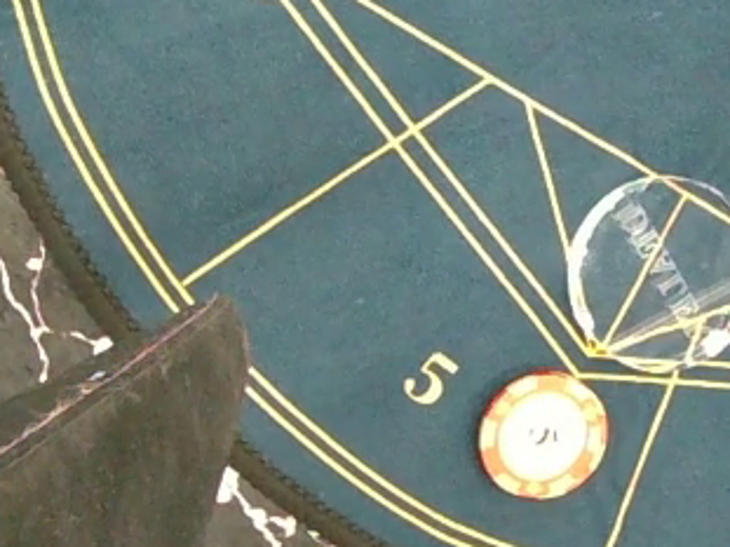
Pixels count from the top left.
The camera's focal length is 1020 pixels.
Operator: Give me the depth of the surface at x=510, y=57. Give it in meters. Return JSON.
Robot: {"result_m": 0.305}
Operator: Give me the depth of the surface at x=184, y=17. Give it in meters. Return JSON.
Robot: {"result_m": 0.296}
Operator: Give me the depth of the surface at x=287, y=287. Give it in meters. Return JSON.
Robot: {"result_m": 0.313}
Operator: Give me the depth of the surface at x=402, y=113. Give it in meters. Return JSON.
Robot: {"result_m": 0.306}
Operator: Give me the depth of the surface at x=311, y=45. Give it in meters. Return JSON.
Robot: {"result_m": 0.300}
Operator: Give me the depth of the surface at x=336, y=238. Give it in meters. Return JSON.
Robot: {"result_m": 0.311}
